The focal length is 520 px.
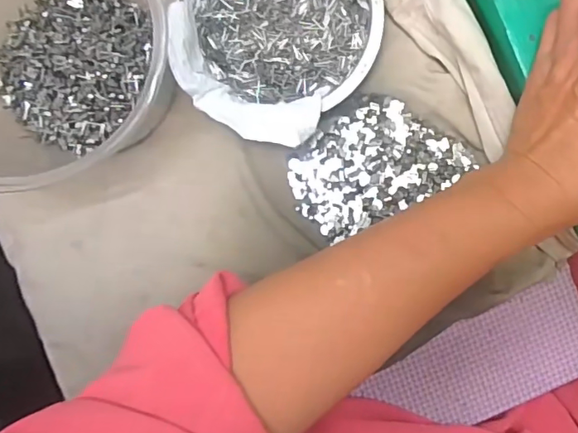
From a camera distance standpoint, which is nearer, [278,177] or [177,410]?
[177,410]

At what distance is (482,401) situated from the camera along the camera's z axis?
1.023ft

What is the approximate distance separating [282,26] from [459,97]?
0.116 meters

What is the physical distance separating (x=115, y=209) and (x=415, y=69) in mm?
199

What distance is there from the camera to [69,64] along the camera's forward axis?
328mm

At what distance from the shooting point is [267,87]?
0.321m

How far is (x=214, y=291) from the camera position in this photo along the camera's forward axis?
10.00 inches

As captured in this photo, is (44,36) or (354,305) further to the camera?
(44,36)

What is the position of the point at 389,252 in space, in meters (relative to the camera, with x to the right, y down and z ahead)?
(0.046, 0.016, 0.229)

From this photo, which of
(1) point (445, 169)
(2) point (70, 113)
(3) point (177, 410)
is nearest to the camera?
(3) point (177, 410)

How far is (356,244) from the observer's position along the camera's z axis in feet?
0.806

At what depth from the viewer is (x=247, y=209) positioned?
328mm

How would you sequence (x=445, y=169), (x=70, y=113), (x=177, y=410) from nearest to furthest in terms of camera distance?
(x=177, y=410) → (x=445, y=169) → (x=70, y=113)

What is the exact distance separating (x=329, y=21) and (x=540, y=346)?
24.1 centimetres

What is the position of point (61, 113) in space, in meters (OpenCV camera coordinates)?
(-0.128, -0.062, 0.336)

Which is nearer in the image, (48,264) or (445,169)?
(445,169)

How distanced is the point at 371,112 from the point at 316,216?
0.072m

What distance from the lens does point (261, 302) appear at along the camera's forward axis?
9.51 inches

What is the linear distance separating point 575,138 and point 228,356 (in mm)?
175

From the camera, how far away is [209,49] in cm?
32.3

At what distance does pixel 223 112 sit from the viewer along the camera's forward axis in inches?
11.88

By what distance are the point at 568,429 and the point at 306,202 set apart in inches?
10.41

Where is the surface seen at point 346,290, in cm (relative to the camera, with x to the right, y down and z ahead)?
(2.7, 3.2, 23.0)
